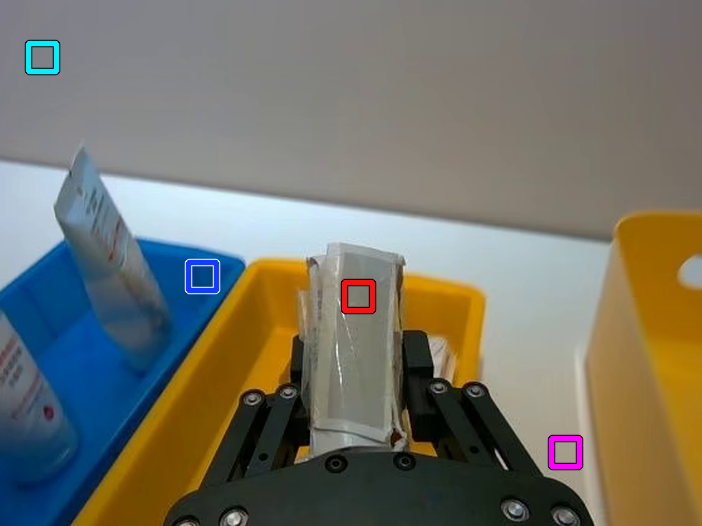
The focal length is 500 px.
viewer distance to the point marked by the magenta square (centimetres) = 31.4
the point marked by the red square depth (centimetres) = 14.8
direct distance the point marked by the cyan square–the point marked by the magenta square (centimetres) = 63.6
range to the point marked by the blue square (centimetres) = 38.2
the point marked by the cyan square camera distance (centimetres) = 54.1
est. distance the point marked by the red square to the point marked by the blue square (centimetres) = 26.2
